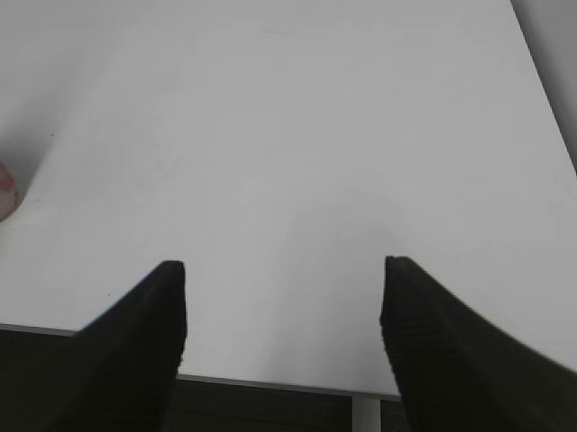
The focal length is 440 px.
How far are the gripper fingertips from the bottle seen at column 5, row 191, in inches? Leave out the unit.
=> 14.8
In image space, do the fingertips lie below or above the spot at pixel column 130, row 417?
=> above
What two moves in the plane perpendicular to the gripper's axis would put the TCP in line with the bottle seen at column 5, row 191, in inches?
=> left by 9.7 and down by 3.3
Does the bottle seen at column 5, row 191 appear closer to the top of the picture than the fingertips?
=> yes
